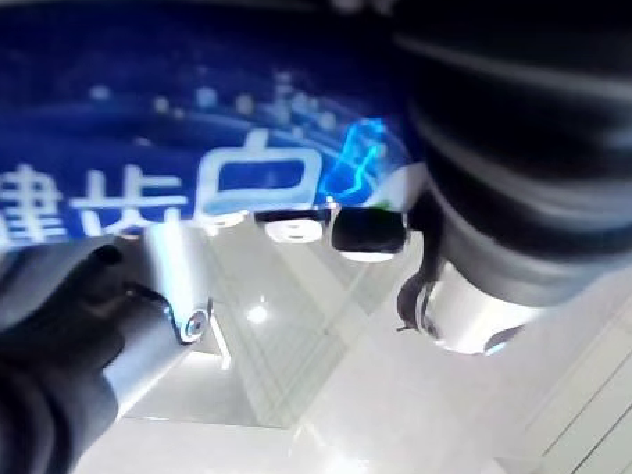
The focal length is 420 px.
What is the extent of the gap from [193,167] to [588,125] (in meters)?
0.095

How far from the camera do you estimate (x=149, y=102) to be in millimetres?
112

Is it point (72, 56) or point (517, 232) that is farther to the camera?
point (72, 56)

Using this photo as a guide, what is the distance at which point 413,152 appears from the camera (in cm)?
9.0

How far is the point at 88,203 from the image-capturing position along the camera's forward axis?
0.410 ft

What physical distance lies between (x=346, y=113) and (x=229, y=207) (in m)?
0.043

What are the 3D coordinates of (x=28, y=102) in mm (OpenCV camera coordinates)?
(-69, -33, 107)

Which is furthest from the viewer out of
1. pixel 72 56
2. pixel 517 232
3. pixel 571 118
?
pixel 72 56

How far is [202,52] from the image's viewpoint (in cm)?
10.8

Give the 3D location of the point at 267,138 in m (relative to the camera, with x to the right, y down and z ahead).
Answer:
(-0.014, -0.028, 0.120)

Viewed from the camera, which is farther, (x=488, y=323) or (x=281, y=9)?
(x=488, y=323)

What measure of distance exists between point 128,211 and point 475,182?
0.320ft

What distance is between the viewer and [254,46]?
0.103m

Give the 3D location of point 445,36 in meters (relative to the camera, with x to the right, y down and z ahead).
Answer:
(0.019, -0.029, 0.059)

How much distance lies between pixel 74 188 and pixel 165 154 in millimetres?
29

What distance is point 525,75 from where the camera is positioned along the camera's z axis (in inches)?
2.20

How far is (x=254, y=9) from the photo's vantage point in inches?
2.75

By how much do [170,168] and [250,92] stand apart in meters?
0.030

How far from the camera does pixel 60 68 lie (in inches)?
4.14

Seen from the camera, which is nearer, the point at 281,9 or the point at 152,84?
the point at 281,9

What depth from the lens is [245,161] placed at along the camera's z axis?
12.3 cm

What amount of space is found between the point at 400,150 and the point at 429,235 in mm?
41

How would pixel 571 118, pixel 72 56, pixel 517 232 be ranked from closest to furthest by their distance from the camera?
pixel 571 118, pixel 517 232, pixel 72 56
